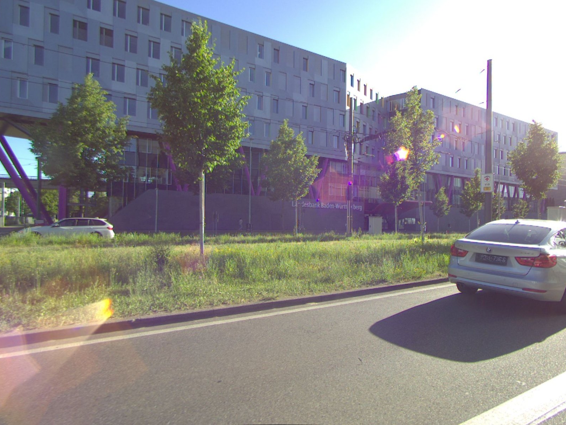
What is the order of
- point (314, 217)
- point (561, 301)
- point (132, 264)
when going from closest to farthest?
point (561, 301), point (132, 264), point (314, 217)

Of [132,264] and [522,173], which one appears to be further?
[522,173]

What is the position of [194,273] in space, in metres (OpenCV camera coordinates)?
(-1.87, 1.24, 7.34)

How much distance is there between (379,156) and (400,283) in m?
68.4

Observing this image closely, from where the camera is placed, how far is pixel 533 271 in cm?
498

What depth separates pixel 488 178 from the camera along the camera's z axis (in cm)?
1754

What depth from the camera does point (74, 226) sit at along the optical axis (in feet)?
62.2

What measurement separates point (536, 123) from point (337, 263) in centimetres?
1912

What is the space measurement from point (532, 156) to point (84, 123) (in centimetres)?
3336

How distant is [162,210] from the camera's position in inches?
1757

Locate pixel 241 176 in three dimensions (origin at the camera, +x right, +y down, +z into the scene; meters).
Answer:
(-6.26, -5.17, 52.36)

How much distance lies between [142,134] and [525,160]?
41.4 metres

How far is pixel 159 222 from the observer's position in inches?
1748

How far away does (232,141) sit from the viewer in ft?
35.8

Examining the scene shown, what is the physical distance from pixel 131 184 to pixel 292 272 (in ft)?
139

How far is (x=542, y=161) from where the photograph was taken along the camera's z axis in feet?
63.2

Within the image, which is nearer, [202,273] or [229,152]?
[202,273]

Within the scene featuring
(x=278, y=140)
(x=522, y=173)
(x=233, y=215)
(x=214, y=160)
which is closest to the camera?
(x=214, y=160)

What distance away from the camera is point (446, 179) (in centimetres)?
7776

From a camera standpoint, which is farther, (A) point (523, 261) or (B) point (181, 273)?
(B) point (181, 273)

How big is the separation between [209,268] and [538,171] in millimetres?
20399

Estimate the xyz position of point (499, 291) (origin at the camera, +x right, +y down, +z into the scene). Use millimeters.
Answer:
(3107, 1088, 5007)

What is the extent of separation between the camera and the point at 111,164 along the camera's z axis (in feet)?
101
